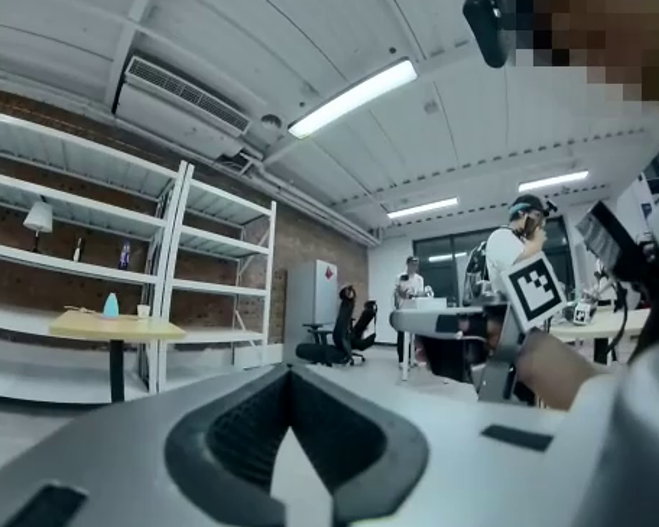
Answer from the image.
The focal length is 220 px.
Question: Can you see the container? Answer in JSON.
Answer: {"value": true}

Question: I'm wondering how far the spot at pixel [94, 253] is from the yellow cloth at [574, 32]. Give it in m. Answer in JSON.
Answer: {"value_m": null}

Question: Which has the lower depth value, the spot at pixel [203, 130] or the spot at pixel [242, 168]? Answer in JSON.
Answer: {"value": "spot at pixel [203, 130]"}

Question: Work out whether the cup or the spot at pixel [305, 321] is the more distant one. Answer in JSON.
Answer: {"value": "spot at pixel [305, 321]"}

